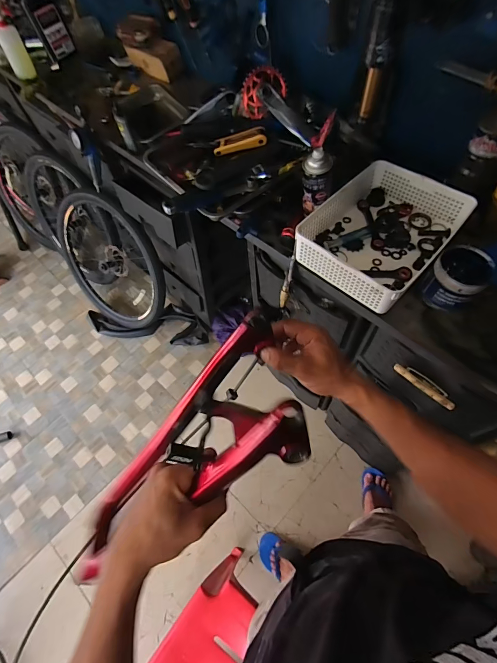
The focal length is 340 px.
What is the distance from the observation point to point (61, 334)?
1779 mm

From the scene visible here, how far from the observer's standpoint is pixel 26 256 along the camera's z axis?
2023 mm

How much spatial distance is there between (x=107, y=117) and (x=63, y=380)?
116.8 cm

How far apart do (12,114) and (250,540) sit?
224.5 centimetres

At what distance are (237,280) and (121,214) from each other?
561 mm

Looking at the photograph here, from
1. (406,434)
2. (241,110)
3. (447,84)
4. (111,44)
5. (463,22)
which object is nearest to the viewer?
(406,434)

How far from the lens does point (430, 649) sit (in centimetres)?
23.9

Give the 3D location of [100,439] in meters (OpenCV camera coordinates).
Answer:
(-0.664, 0.486, 1.526)

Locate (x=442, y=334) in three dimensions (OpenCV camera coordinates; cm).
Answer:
(38.1, 0.7, 66.9)

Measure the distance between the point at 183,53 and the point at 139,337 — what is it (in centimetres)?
118.3

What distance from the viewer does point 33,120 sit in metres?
1.533

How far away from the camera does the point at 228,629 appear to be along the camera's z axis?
821 millimetres

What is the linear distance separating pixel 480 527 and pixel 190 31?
1.401 metres

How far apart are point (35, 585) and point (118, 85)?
1.849 metres

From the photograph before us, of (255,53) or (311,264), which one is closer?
(311,264)

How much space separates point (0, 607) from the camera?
4.123 ft

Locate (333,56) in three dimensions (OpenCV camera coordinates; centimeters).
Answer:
(19.7, -63.8, 79.0)

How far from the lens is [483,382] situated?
0.638 meters

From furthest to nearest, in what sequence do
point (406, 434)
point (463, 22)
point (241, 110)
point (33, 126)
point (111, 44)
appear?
point (33, 126) > point (111, 44) > point (241, 110) > point (463, 22) > point (406, 434)

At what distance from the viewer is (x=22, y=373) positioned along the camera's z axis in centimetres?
167.4

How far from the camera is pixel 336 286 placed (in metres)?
0.701

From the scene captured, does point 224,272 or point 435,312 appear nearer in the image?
point 435,312
